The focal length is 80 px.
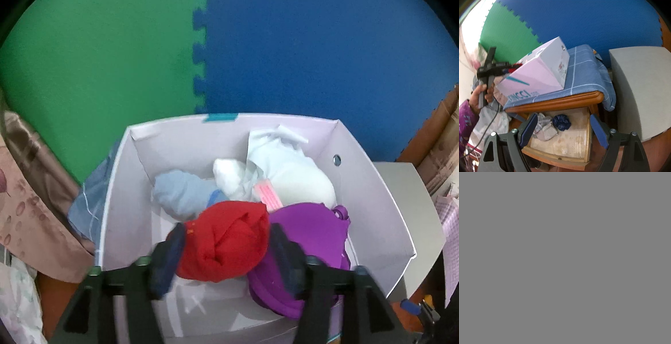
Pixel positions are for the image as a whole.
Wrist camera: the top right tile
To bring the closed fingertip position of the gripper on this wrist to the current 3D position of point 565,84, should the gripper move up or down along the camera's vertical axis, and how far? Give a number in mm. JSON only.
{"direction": "up", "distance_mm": 56}

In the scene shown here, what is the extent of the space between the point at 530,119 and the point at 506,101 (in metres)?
0.867

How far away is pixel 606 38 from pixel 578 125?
52.7 cm

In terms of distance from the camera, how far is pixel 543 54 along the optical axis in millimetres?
174

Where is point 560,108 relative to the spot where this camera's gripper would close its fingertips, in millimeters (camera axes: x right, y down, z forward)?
(-9, 9, 90)

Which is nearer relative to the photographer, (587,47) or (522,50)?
(587,47)

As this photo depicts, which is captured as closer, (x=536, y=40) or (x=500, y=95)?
(x=536, y=40)

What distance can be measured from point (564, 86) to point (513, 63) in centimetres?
75.4

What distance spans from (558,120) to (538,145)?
0.634ft

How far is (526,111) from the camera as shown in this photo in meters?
0.279

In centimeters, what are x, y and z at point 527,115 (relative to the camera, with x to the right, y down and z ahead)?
(-22.9, 14.9, 46.5)

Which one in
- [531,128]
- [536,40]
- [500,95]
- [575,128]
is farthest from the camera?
[500,95]

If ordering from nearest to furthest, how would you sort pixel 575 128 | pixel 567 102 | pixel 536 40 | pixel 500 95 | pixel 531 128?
pixel 531 128 → pixel 567 102 → pixel 575 128 → pixel 536 40 → pixel 500 95

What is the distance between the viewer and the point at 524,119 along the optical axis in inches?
18.59

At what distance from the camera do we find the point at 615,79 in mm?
340

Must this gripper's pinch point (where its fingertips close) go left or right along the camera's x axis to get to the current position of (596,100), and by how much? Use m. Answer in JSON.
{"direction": "right", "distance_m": 0.074}

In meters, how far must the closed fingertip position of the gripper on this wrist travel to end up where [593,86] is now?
0.097

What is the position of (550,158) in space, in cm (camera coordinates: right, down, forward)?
(-4.8, 25.1, 22.5)

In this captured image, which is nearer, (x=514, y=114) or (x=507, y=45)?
(x=514, y=114)

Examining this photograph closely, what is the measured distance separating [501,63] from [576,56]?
0.988 ft

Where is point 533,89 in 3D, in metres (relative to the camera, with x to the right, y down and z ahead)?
(-0.091, -0.007, 0.236)

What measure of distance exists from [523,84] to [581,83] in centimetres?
16.9

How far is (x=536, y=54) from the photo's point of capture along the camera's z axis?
368mm

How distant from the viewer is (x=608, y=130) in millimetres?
73

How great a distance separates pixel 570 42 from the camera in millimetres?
462

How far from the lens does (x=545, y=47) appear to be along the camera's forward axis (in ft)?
1.110

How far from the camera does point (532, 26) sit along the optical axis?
0.389m
